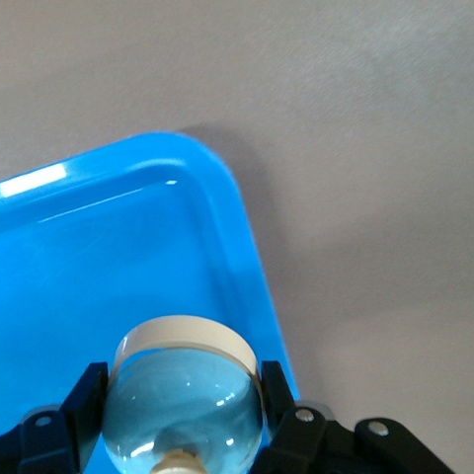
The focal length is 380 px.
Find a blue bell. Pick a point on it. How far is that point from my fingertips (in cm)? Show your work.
Where the fingertips would meet: at (183, 377), depth ≈ 16.4 cm
Blue bell: at (183, 394), depth ≈ 12.0 cm
Forward = object depth − fingertip depth = 12.0 − 16.4 = -4.4 cm
Right of the fingertips ≈ 0.3 cm
Down from the fingertips ≈ -1.0 cm
Straight-line distance = √(forward² + right² + down²) = √((-4.4)² + 0.3² + (-1.0)²) = 4.5 cm
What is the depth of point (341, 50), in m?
0.18
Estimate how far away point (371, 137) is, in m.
0.19
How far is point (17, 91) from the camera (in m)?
0.19
